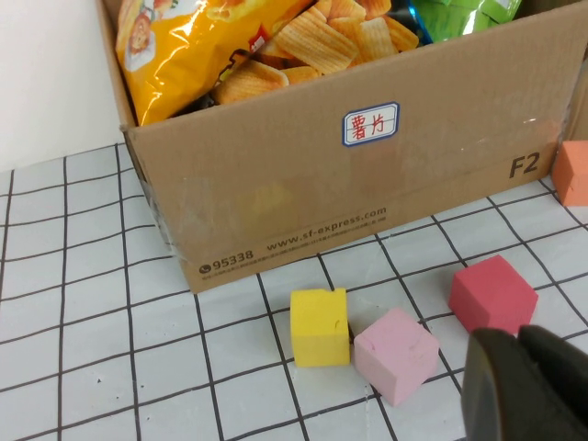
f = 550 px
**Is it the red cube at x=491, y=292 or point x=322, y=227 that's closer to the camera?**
the red cube at x=491, y=292

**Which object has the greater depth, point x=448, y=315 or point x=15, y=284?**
point x=15, y=284

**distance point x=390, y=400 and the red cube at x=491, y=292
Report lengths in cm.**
9.1 cm

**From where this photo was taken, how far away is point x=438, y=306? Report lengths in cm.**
38.9 cm

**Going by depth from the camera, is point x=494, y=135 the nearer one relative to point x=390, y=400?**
no

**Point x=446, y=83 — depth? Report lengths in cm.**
34.9 cm

